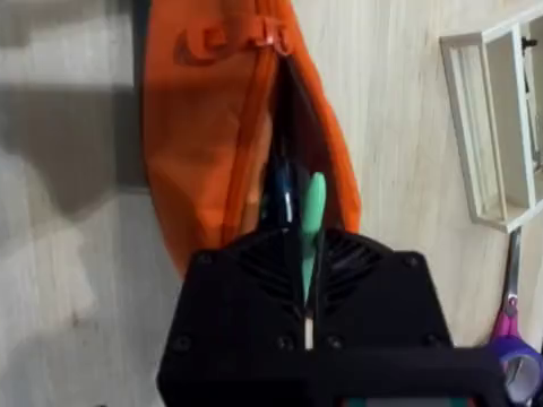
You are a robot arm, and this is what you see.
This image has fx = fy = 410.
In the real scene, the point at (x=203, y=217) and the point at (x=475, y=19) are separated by 11.9 inches, point to point.
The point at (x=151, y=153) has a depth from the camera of 9.0 inches.
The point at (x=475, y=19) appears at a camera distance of 13.6 inches.
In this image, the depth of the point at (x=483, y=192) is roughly 15.3 inches.
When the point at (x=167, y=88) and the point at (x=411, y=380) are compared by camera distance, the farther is the point at (x=167, y=88).
